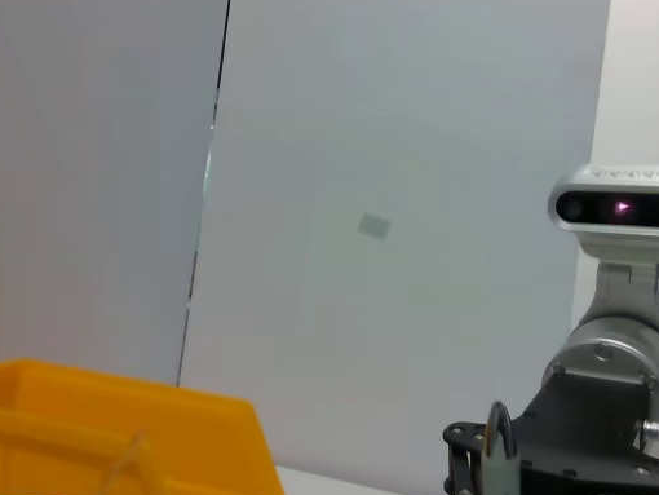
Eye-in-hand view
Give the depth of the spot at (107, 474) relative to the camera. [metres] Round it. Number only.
0.41
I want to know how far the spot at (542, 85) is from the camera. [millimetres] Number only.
793
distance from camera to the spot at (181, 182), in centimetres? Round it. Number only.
83
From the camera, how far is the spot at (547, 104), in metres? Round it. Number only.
0.79
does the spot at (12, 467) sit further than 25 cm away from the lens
yep
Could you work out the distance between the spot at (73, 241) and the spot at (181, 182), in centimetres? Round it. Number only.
18
